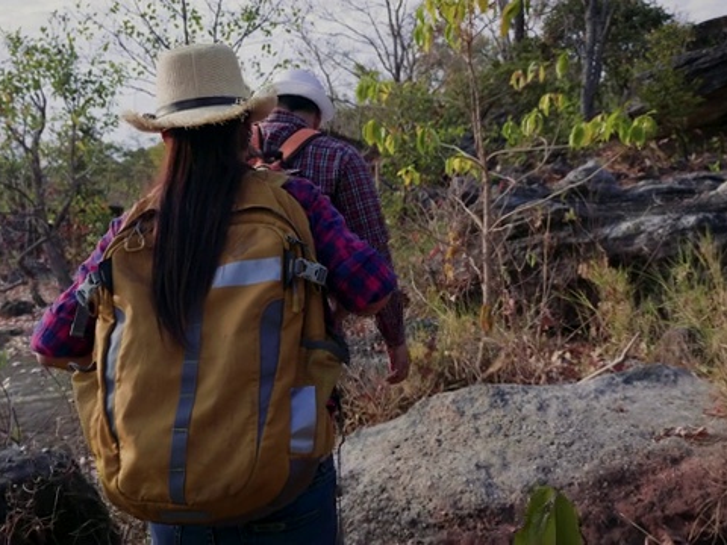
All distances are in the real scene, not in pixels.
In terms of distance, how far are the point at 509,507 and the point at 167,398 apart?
1.82 metres

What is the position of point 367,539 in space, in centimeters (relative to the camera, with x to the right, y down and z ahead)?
(1, 101, 296)

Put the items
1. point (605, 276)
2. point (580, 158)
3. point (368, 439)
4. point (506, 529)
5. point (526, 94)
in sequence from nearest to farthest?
point (506, 529) → point (368, 439) → point (605, 276) → point (580, 158) → point (526, 94)

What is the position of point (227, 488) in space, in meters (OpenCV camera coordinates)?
(-0.25, 0.40, 1.44)

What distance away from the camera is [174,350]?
4.88ft

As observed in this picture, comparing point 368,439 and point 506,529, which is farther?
point 368,439

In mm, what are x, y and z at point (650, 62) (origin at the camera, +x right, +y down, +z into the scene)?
(5804, -4252, 16230)

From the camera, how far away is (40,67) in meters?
8.71

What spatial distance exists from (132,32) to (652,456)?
34.6 feet

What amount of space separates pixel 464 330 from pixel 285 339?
3.33 meters

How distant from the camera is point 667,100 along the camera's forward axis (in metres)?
14.5

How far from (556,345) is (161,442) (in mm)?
3695

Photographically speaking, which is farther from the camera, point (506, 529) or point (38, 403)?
point (38, 403)

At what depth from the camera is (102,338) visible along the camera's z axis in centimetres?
158

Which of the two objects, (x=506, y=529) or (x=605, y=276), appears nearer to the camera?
(x=506, y=529)

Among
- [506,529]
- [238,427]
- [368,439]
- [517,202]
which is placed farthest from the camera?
[517,202]

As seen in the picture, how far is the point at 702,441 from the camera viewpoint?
10.1ft

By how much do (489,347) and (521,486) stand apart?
5.50ft

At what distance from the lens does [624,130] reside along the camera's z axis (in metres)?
3.95

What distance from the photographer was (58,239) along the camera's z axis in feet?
32.5

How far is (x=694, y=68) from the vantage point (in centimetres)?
1541

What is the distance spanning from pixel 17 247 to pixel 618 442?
11.7 m

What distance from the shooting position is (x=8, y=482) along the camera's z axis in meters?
2.67
